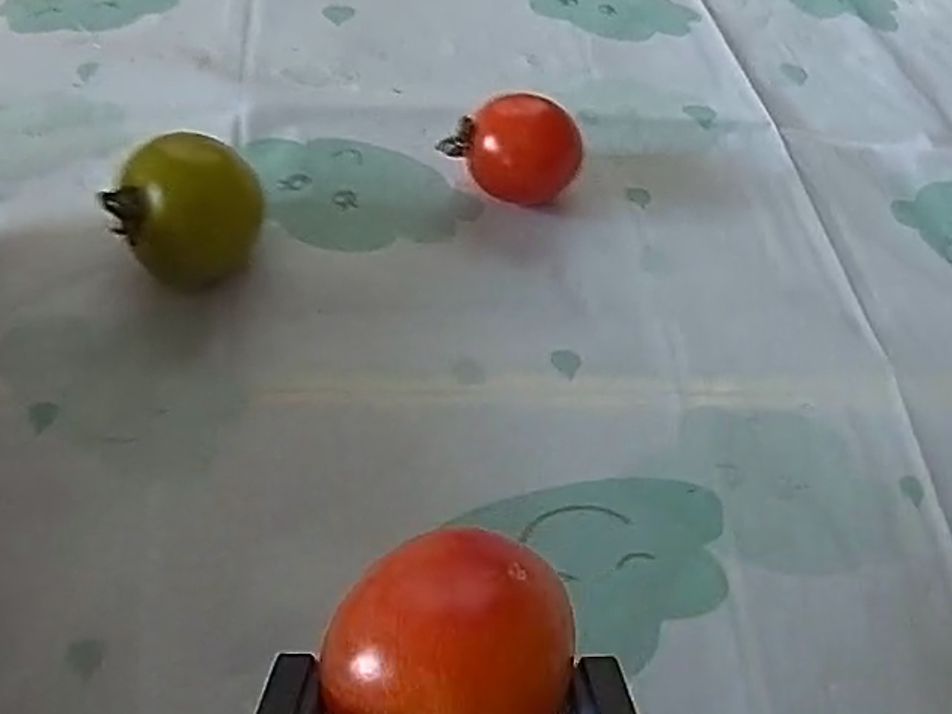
If an editor dragged the two together until they overlapped, respecting occlusion by depth, which of the green tomato @ [192, 207] or the glossy red tomato @ [448, 678] would get covered? Answer: the green tomato
To approach the glossy red tomato @ [448, 678] from the side facing the green tomato @ [192, 207], do I come in from the left or right, in the camera view? Answer: left
Which of the glossy red tomato @ [448, 678] or the green tomato @ [192, 207] sits with a smaller gap to the image's upper border? Answer: the green tomato
If every pixel's x is replaced by image width minus x, does the glossy red tomato @ [448, 678] then sit to the right or left of the green tomato @ [192, 207]? Answer: left
In a camera frame with z pointing forward, is the z-offset from the green tomato @ [192, 207] to the glossy red tomato @ [448, 678] negative or positive? Answer: negative
Cropping in from just one edge, from which edge, bottom or top, would the glossy red tomato @ [448, 678] survive longer than the green tomato @ [192, 207]? Answer: top
